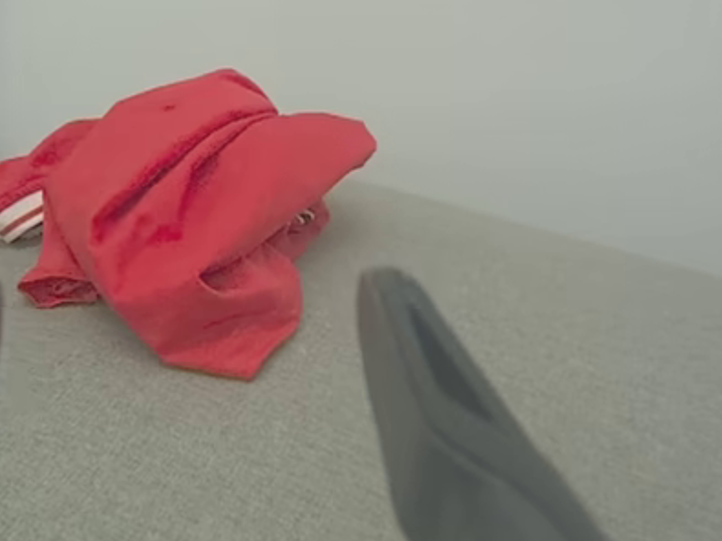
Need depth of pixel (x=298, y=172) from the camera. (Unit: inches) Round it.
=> 17 inches.
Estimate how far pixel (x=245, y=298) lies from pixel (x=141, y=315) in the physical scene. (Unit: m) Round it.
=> 0.04 meters.
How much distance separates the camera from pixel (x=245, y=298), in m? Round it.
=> 0.38 meters.
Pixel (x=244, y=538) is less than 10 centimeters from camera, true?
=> No.
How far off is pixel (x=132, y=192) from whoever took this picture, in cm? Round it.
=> 40 centimeters.
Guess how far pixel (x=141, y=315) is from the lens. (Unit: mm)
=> 360 millimeters.
